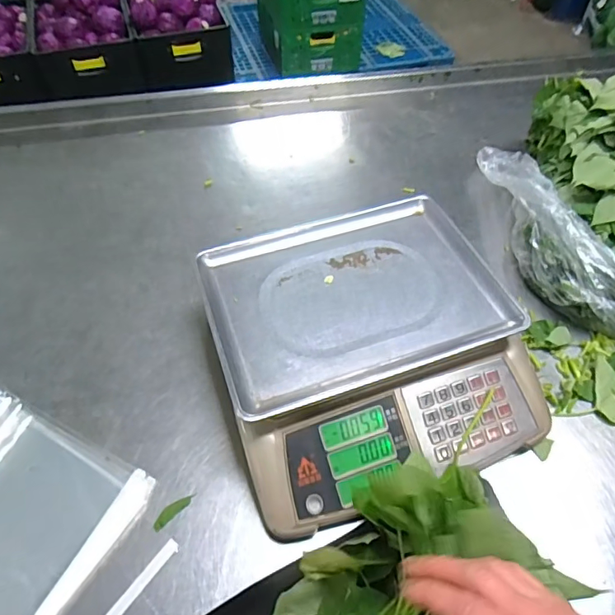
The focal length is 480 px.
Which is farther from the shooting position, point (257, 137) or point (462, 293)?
point (257, 137)

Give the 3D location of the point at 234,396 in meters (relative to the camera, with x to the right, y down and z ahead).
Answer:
(-0.073, 0.089, 0.479)

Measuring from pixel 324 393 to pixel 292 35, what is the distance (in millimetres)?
2061

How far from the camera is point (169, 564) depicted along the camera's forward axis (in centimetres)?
48.6

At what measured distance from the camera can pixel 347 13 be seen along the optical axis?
6.627 ft

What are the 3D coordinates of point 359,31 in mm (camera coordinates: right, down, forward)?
(227, -1194, 2072)

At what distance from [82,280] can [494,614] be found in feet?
2.205

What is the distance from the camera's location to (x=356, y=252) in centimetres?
61.4

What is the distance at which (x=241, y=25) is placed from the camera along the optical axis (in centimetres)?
255.2

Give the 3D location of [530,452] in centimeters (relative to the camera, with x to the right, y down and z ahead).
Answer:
(26.1, 16.9, 56.0)

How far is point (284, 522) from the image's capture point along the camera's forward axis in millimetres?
480

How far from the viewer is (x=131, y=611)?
1.503 feet

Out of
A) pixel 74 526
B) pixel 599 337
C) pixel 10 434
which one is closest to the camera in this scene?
pixel 74 526

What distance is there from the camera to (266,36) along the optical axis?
247.6 centimetres

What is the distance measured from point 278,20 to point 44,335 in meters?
1.960

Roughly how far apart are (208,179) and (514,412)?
24.85 inches

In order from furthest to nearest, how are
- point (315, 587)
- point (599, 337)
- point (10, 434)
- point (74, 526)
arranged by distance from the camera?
point (599, 337), point (10, 434), point (74, 526), point (315, 587)

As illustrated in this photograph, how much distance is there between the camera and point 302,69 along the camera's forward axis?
86.39 inches

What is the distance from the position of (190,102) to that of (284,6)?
4.422ft

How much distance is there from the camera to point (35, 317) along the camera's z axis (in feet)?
2.222

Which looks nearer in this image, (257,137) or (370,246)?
(370,246)

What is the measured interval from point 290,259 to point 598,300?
403 mm

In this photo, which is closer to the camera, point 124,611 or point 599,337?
point 124,611
